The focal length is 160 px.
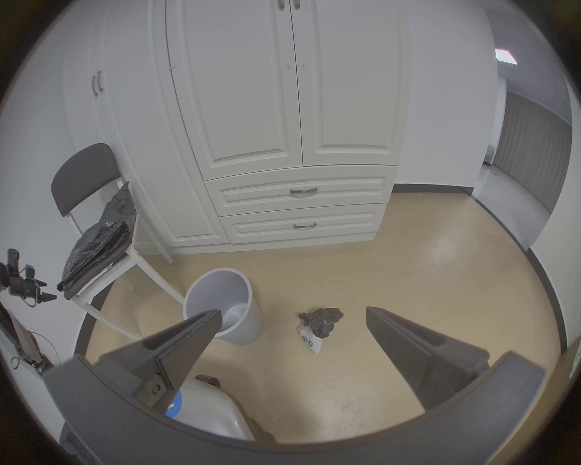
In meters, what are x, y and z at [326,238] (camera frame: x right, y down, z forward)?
(0.189, 0.031, 0.820)

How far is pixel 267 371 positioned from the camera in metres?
0.437

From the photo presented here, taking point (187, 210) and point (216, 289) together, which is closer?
point (216, 289)

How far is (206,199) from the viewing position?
2.051 ft

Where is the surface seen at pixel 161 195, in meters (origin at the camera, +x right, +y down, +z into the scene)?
(-0.600, -0.173, 0.591)

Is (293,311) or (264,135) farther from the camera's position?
(293,311)

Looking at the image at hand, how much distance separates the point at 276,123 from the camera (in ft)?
1.465

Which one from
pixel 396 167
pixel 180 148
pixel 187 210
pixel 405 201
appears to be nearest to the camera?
pixel 180 148

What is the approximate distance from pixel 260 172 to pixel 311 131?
232 mm

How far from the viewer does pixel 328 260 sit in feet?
2.569

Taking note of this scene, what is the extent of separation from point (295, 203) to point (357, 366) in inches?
26.46

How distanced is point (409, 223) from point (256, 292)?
1.056 metres

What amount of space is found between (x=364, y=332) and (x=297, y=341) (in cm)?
25.8

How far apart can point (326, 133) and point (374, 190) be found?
32.2cm

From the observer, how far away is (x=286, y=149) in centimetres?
50.7

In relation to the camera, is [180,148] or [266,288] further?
[266,288]

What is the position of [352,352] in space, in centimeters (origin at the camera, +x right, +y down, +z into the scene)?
(22.6, 43.1, 45.9)

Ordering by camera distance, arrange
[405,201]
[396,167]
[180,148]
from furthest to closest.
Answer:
[405,201] → [396,167] → [180,148]

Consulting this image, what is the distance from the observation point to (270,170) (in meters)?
0.557

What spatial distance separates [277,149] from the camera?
0.505m

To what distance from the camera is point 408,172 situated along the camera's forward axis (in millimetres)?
1093

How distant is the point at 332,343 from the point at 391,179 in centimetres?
69.8

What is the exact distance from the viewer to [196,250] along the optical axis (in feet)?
2.824
